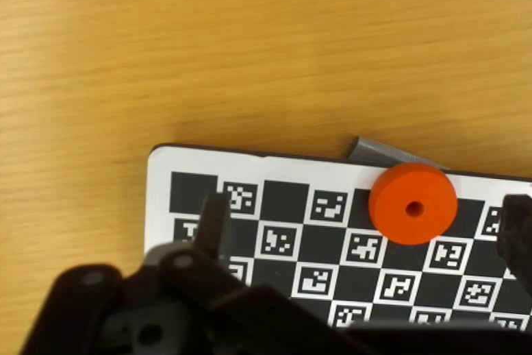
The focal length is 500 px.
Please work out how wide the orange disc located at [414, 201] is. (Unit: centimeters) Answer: From the image, the width of the orange disc located at [414, 201] is estimated at 3.8 centimeters.
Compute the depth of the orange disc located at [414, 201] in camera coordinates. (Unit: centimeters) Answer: The z-distance from the camera to the orange disc located at [414, 201] is 22.3 centimeters.
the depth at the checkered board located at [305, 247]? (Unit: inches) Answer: The camera sees the checkered board located at [305, 247] at a depth of 9.2 inches.
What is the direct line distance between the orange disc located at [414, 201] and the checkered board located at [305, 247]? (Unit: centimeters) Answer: distance from the orange disc located at [414, 201] to the checkered board located at [305, 247] is roughly 5.4 centimeters
